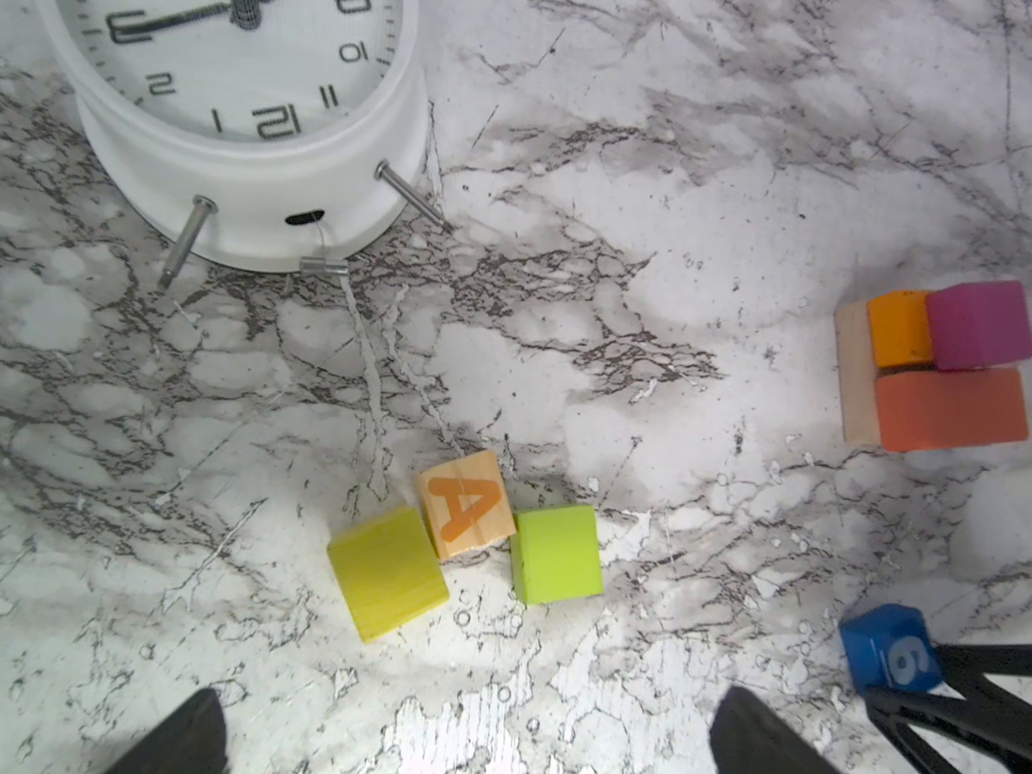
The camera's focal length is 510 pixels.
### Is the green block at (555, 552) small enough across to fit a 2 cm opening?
no

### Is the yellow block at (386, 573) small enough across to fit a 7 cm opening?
yes

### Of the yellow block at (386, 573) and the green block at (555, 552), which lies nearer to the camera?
the yellow block

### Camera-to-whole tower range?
approximately 21.3 cm

